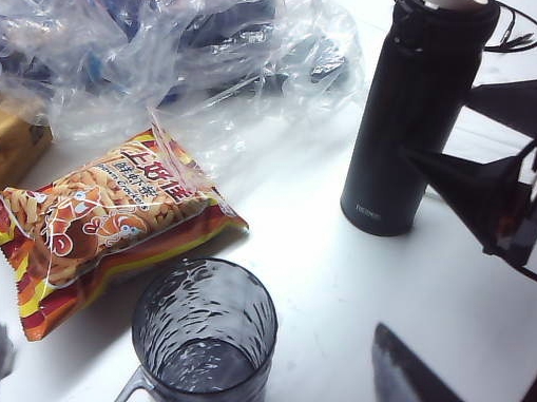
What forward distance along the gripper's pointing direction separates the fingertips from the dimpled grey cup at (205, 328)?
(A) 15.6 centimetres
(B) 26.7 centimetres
A
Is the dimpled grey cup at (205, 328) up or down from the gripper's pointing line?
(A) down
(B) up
A
